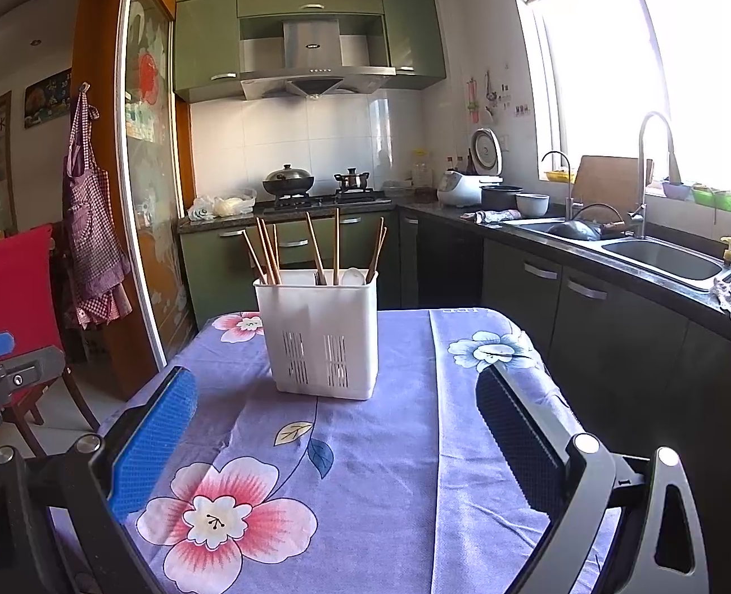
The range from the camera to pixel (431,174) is 8.1 ft.
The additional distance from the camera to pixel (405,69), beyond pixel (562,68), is 2.0 ft.
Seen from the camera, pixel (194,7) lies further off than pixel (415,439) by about 3.4 ft.
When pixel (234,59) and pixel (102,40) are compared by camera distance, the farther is pixel (234,59).
